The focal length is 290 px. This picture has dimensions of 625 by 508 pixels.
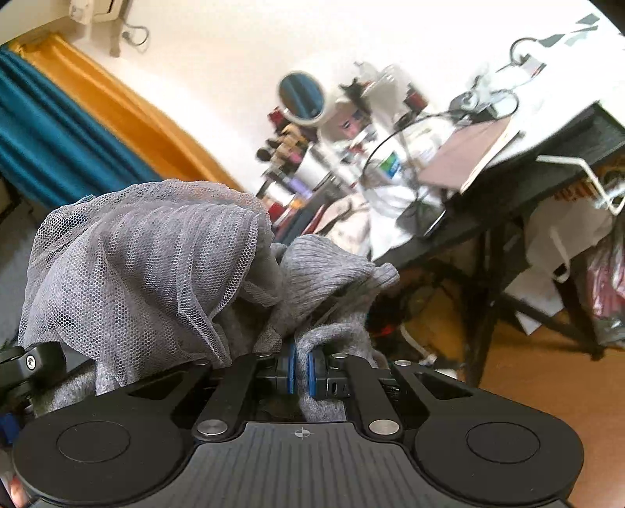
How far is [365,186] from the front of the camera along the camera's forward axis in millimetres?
758

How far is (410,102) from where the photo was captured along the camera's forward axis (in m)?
0.693

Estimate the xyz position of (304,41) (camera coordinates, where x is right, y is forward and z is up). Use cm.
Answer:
(2.4, 76.4, 78.0)

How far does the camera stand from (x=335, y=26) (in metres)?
0.692

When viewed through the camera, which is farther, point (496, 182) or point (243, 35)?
point (243, 35)

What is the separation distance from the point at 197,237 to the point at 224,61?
1.178 m

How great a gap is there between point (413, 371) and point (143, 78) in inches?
61.75

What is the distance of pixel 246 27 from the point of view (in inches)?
30.60

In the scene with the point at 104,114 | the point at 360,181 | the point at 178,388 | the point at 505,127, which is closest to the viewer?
the point at 178,388

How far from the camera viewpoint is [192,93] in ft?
3.439

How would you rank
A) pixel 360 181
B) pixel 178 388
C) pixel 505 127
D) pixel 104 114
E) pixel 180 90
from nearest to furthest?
pixel 178 388, pixel 505 127, pixel 360 181, pixel 104 114, pixel 180 90

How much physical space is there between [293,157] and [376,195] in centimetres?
35.4

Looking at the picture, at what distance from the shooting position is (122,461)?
0.132ft

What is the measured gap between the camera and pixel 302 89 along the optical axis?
2.752ft

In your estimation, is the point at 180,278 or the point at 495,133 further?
the point at 495,133

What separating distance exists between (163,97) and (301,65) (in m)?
0.663

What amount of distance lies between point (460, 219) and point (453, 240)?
42 millimetres

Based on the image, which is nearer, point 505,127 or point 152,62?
point 505,127

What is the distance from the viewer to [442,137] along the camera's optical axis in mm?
643

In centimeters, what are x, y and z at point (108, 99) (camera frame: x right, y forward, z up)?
(-75.2, 83.9, 69.3)

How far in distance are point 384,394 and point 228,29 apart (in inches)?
48.39

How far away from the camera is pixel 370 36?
0.681 meters

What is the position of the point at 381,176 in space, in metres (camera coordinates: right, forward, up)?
(0.218, 0.711, 0.251)
